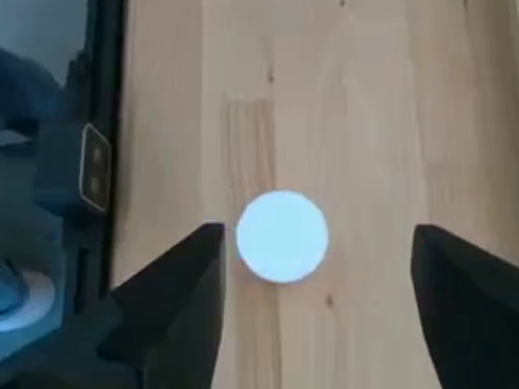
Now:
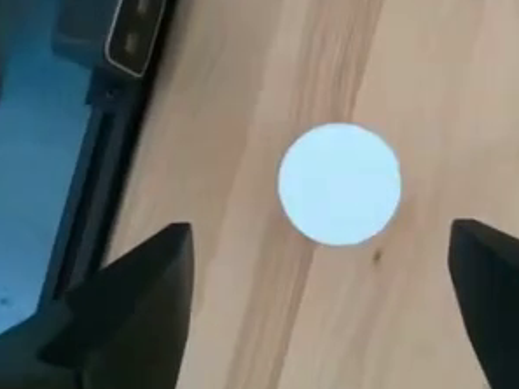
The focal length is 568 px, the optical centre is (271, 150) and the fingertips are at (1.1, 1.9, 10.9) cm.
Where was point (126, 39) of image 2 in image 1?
[91, 182]
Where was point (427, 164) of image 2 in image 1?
[342, 216]
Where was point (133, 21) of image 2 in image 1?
[93, 168]
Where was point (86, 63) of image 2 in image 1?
[59, 211]
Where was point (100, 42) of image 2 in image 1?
[74, 185]
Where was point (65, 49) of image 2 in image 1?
[46, 199]
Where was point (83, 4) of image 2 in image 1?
[51, 162]
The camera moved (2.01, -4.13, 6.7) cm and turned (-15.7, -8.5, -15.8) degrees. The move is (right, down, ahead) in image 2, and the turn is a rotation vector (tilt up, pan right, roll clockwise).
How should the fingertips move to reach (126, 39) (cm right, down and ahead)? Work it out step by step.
Same point in image 1: (91, 182)
Lens distortion: small
Corrected for the turn = (91, 182) rotated by (15.7, 8.5, 15.8) degrees = (195, -12)
Parallax in x = 195 - 126 = 69 px
Pixels from centre = 195 - 271 = -76 px
Depth = (focal length * move right - pixels from centre * move ahead) / parallax = (568 * 2.01 - (-76) * 6.7) / 69 = (1141.68 - (-509.2)) / 69 = 1650.88 / 69 = 23.9 cm
Right of the camera = (x - centre x) * depth / focal length = (126 - 271) * 23.9 / 568 = -6.1 cm
Down from the camera = (y - centre y) * depth / focal length = (39 - 150) * 23.9 / 568 = -4.7 cm
From the fingertips = (right, down, depth) - fingertips = (-6.1, -4.7, 23.9) - (1.1, 1.9, 10.9) = (-7.2, -6.6, 13.0) cm
Is that point where the fingertips would close? no
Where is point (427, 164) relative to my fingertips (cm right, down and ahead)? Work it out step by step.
Same point in image 1: (342, 216)
Lens distortion: small
Corrected for the turn = (342, 216) rotated by (15.7, 8.5, 15.8) degrees = (430, 90)
Parallax in y = 90 - 164 = -74 px
Pixels from centre = 90 - 150 = -60 px
Depth = (focal length * move down - pixels from centre * move ahead) / parallax = (568 * (-4.13) - (-60) * 6.7) / (-74) = (-2345.84 - (-402)) / (-74) = -1943.84 / (-74) = 26.3 cm
Right of the camera = (x - centre x) * depth / focal length = (427 - 271) * 26.3 / 568 = 7.2 cm
Down from the camera = (y - centre y) * depth / focal length = (164 - 150) * 26.3 / 568 = 0.6 cm
From the fingertips = (right, down, depth) - fingertips = (7.2, 0.6, 26.3) - (1.1, 1.9, 10.9) = (6.1, -1.3, 15.4) cm
Is that point where the fingertips would close? no
